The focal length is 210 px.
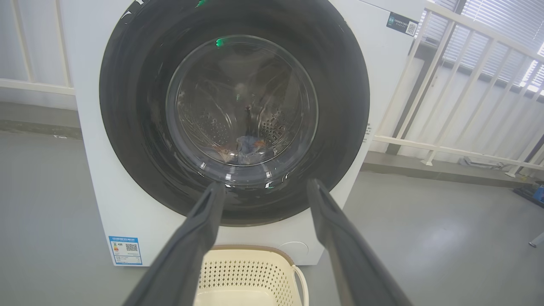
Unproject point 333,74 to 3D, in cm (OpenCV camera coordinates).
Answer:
(10.6, -12.7, 35.5)

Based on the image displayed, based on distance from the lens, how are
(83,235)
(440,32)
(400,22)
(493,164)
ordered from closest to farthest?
(400,22) < (83,235) < (440,32) < (493,164)

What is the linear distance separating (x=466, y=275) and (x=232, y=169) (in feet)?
2.97

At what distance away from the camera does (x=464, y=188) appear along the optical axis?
133.0 cm

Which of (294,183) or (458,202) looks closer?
(294,183)

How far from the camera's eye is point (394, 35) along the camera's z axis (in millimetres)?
365

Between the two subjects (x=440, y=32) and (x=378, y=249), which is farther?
(x=440, y=32)

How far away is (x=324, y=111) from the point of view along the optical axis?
0.40 meters

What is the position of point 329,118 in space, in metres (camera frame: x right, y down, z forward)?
(0.111, -0.056, 0.399)

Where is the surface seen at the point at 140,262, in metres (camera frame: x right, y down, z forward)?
(-0.332, 0.290, 0.511)

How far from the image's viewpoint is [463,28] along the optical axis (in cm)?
105.8

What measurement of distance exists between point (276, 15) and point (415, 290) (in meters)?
0.83

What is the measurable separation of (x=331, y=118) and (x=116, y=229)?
0.53m

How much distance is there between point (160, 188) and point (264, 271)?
0.34 m

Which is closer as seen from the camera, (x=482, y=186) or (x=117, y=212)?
(x=117, y=212)

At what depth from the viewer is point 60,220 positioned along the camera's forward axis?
60.4 cm

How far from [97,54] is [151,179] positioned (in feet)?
0.72

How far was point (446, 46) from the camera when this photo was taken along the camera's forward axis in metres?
1.08

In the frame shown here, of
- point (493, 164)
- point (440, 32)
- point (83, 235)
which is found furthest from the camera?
point (493, 164)

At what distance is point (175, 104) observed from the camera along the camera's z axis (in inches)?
14.66

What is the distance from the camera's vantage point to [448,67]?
1.15 m

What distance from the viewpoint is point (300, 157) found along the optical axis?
451 millimetres

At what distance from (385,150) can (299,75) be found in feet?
4.46
